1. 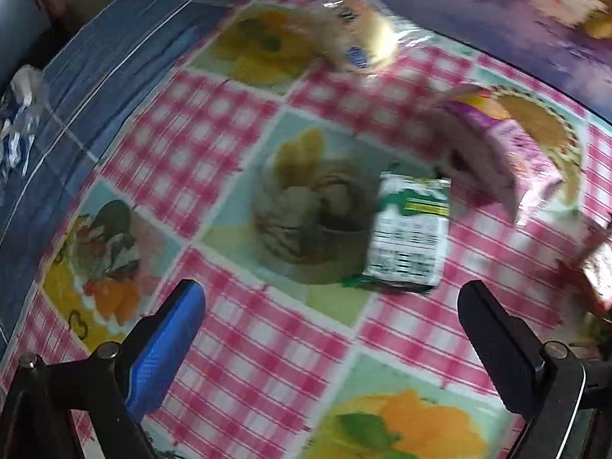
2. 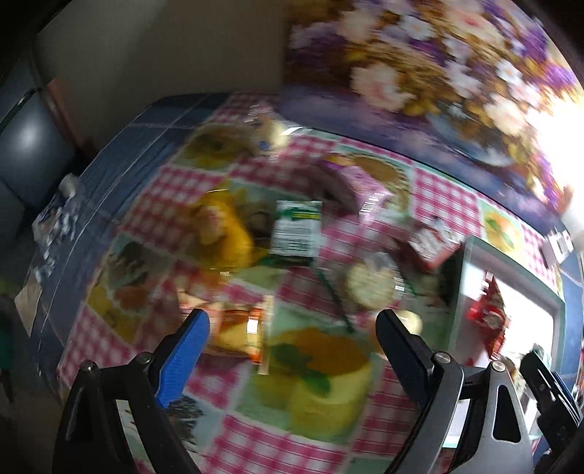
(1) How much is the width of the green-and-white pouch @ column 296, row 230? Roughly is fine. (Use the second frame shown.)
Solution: Best guess: 47 millimetres.
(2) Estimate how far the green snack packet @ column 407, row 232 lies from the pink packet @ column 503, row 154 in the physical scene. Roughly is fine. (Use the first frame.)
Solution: I get 78 millimetres.
